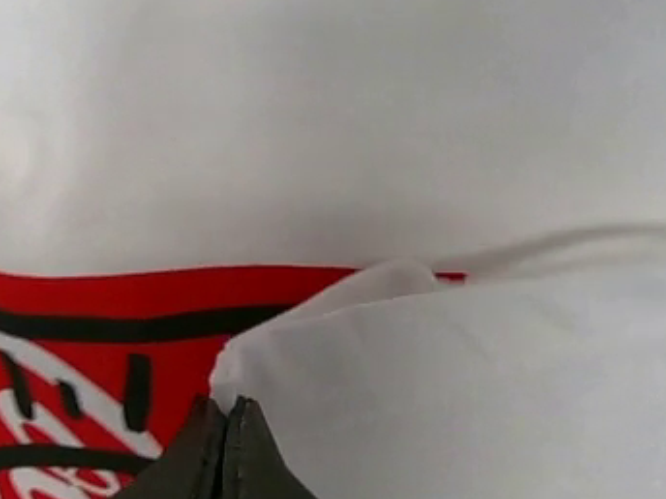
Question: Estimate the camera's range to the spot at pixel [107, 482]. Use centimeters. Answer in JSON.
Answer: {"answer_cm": 18.9}

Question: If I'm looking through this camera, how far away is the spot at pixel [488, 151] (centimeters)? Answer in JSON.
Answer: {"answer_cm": 16.2}

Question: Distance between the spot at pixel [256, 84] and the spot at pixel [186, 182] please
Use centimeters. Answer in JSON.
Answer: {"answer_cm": 2.6}

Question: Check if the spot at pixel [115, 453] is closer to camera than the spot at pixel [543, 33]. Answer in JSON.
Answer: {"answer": false}

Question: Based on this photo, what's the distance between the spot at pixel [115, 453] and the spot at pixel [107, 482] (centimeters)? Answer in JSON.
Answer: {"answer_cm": 1.0}

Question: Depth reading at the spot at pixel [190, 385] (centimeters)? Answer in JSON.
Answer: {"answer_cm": 17.9}

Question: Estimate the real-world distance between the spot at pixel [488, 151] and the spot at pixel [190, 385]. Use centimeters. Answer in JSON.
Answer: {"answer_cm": 8.6}

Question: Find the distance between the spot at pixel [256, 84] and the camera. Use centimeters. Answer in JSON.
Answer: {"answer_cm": 15.9}

